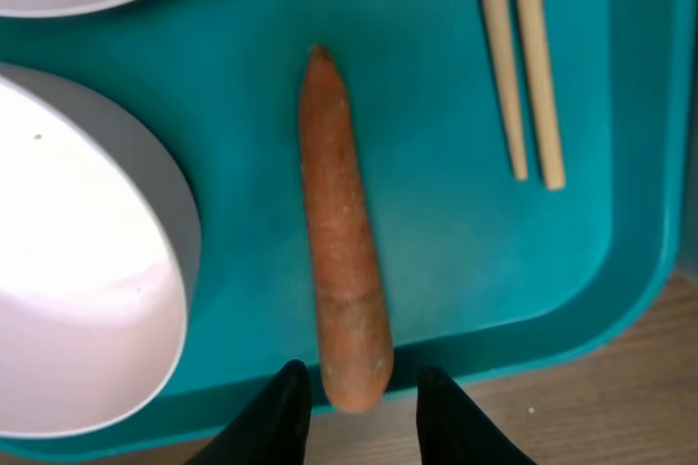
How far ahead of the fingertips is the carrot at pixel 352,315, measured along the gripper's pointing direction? roughly 4.3 centimeters
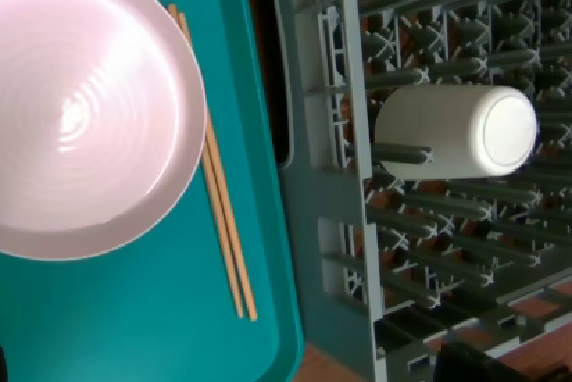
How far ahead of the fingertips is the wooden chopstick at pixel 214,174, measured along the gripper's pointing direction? roughly 24.0 centimeters
